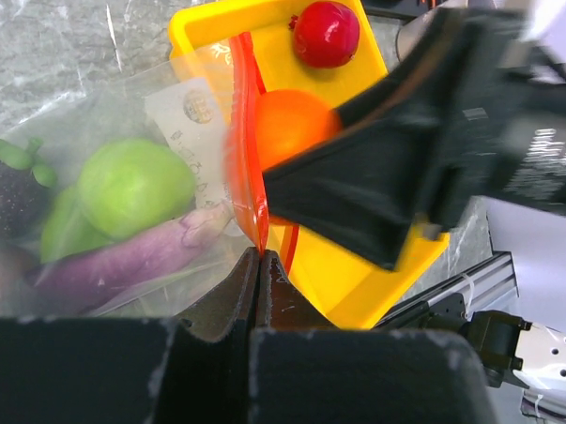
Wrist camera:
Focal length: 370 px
depth gap the point at (484, 263) vs the red fruit at pixel (326, 32) (mm)	290
